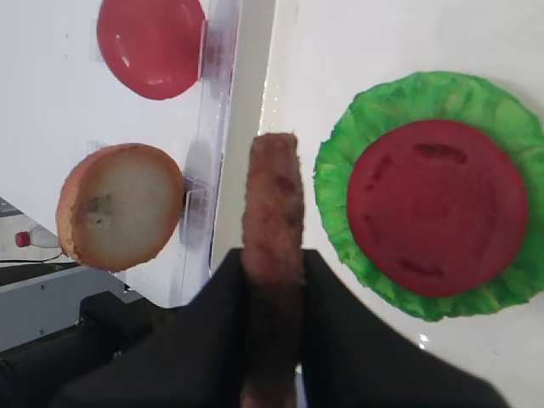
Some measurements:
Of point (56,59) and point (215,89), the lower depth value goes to point (215,89).
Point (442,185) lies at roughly 18.8 centimetres from the camera.
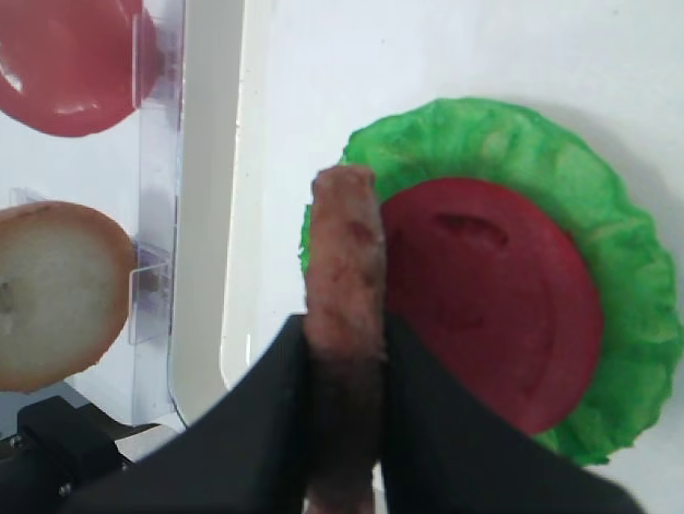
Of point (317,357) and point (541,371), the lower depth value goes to point (317,357).
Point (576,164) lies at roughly 14.1 centimetres from the camera.
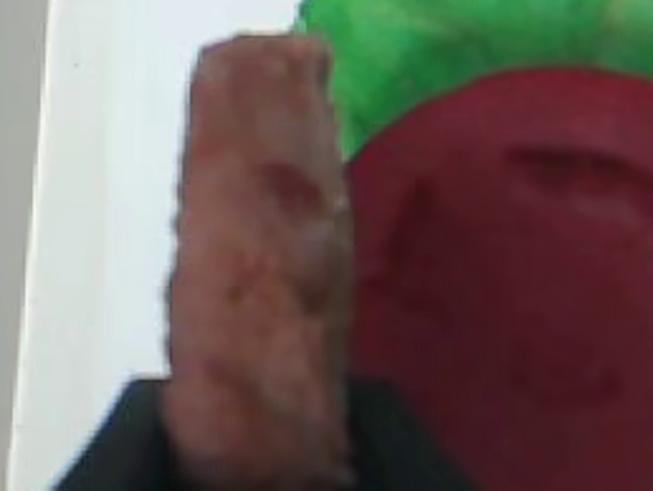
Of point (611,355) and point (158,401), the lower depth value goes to point (158,401).
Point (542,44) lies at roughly 17.1 centimetres from the camera.
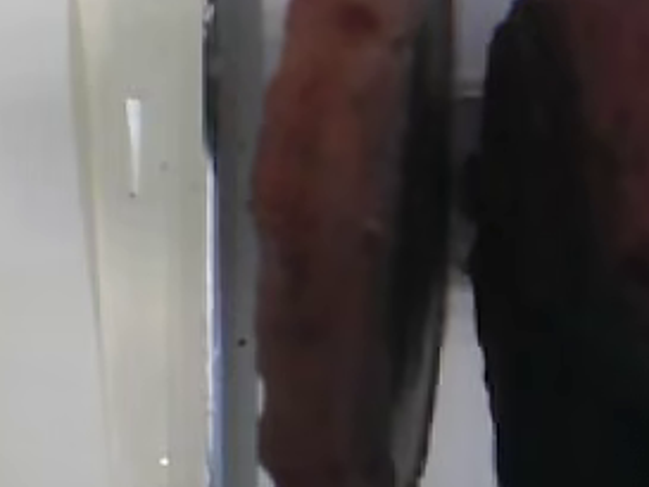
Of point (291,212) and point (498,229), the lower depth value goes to point (291,212).
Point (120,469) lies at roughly 23.4 centimetres from the camera.
